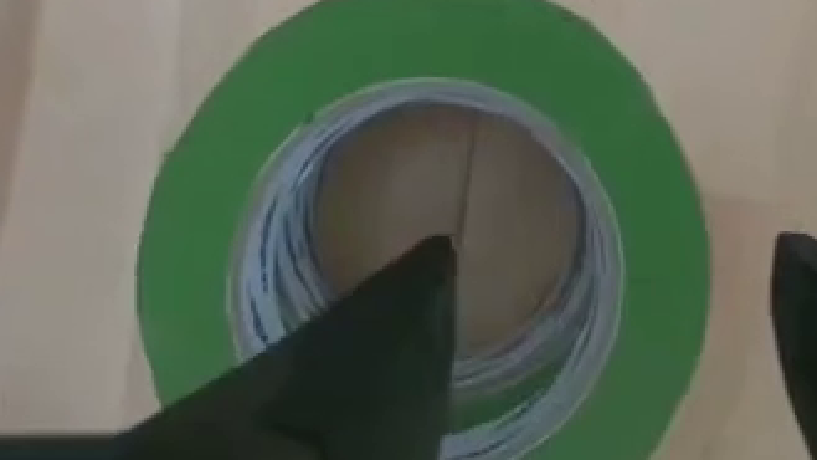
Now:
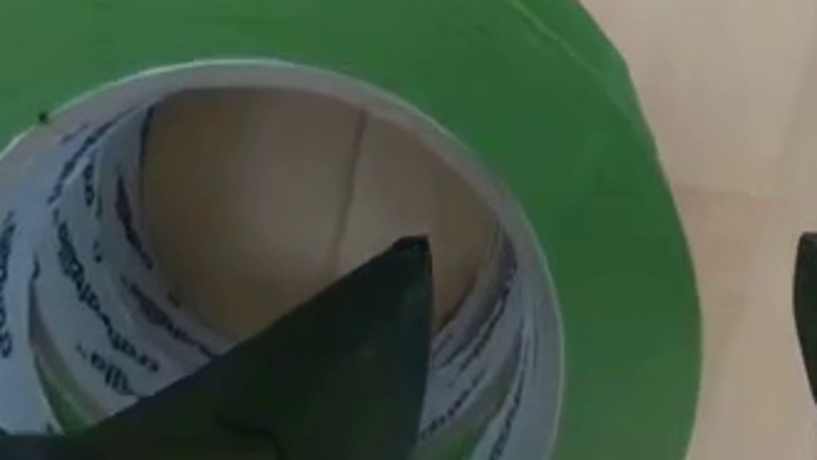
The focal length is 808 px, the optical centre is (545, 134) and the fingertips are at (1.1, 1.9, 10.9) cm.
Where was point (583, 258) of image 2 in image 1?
[630, 193]
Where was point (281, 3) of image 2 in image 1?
[440, 45]
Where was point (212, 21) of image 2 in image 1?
[402, 57]
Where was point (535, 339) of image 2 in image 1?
[603, 273]
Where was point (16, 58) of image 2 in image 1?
[294, 85]
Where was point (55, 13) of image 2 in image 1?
[316, 58]
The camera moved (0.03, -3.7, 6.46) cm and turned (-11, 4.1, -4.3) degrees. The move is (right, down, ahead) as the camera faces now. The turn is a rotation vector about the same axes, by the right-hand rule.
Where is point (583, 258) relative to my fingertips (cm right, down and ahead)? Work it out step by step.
Match in image 1: (630, 193)
Lens distortion: small
Without the rotation = (630, 193) rotated by (11, -4.1, 4.3) degrees = (573, 42)
Shift in y = 42 - 258 = -216 px
Pixels from centre = 42 - 134 = -92 px
Depth = (focal length × move down - pixels from centre × move ahead) / shift = (808 × (-3.7) - (-92) × 6.46) / (-216) = (-2989.6 - (-594.32)) / (-216) = -2395.28 / (-216) = 11.1 cm
Right of the camera = (x - centre x) × depth / focal length = (583 - 545) × 11.1 / 808 = 0.5 cm
Down from the camera = (y - centre y) × depth / focal length = (258 - 134) × 11.1 / 808 = 1.7 cm
Offset = (right, down, depth) - fingertips = (0.5, 1.7, 11.1) - (1.1, 1.9, 10.9) = (-0.6, -0.2, 0.2) cm
Would the fingertips close on that exact spot? yes
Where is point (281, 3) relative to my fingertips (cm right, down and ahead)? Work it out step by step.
Match in image 1: (440, 45)
Lens distortion: small
Without the rotation = (440, 45) rotated by (11, -4.1, 4.3) degrees = (388, -130)
Shift in y = -130 - 3 = -133 px
Pixels from centre = -130 - 134 = -264 px
Depth = (focal length × move down - pixels from centre × move ahead) / shift = (808 × (-3.7) - (-264) × 6.46) / (-133) = (-2989.6 - (-1705.44)) / (-133) = -1284.16 / (-133) = 9.7 cm
Right of the camera = (x - centre x) × depth / focal length = (281 - 545) × 9.7 / 808 = -3.2 cm
Down from the camera = (y - centre y) × depth / focal length = (3 - 134) × 9.7 / 808 = -1.6 cm
Offset = (right, down, depth) - fingertips = (-3.2, -1.6, 9.7) - (1.1, 1.9, 10.9) = (-4.3, -3.5, -1.2) cm
Would the fingertips close on that exact spot? no
